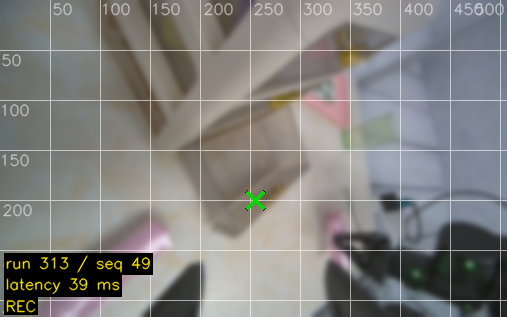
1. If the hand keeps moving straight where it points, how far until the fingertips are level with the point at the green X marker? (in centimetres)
15.9 centimetres.
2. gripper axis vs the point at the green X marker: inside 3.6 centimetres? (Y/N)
N.
